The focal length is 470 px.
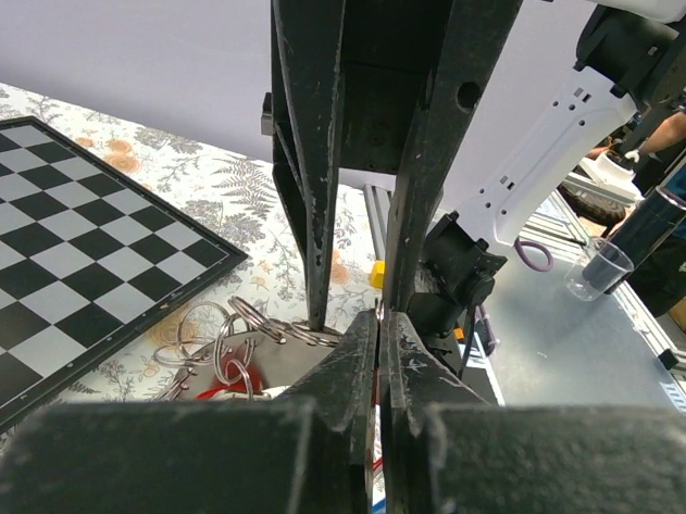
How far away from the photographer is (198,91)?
2.319 ft

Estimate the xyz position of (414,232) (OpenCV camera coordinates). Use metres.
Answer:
(0.023, -0.008, 0.147)

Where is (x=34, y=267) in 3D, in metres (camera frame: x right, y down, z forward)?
(-0.266, 0.010, 0.432)

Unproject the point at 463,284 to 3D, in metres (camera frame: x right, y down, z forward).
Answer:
(0.130, 0.029, 0.492)

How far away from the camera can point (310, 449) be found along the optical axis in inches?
1.44

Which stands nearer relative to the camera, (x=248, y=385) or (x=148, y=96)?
(x=248, y=385)

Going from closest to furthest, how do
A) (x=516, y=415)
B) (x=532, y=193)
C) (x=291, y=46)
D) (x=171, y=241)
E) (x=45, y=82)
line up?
(x=516, y=415)
(x=291, y=46)
(x=532, y=193)
(x=171, y=241)
(x=45, y=82)

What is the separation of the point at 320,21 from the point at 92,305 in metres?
0.374

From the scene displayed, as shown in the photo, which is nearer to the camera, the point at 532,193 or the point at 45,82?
the point at 532,193

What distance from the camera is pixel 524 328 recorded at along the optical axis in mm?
663

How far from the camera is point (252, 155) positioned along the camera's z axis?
2.539 ft

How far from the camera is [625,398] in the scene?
621mm

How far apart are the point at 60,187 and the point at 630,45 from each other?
1.886ft

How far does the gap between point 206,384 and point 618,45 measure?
0.473m

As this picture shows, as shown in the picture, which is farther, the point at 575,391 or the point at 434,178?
the point at 575,391

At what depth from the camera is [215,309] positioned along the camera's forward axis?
495mm

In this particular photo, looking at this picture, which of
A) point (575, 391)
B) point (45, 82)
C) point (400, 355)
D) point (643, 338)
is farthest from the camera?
point (643, 338)

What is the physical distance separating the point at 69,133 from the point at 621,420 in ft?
2.377

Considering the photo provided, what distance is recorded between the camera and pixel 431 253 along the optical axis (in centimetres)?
51.4

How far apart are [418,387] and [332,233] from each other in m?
0.075

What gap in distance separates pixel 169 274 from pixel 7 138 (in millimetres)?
253

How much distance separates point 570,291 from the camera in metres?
0.803

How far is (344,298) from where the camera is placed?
1.901ft
